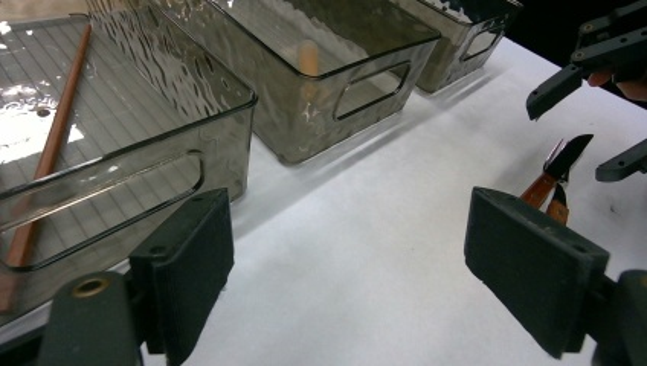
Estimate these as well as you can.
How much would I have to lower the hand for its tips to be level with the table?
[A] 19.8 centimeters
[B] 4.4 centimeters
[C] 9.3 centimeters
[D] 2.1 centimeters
[C] 9.3 centimeters
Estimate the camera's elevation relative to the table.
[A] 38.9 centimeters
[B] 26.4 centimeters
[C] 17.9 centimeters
[C] 17.9 centimeters
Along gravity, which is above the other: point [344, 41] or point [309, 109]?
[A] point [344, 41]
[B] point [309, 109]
[B] point [309, 109]
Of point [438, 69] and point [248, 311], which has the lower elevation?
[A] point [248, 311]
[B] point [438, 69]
[A] point [248, 311]
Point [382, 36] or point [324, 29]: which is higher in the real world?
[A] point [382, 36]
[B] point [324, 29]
[A] point [382, 36]
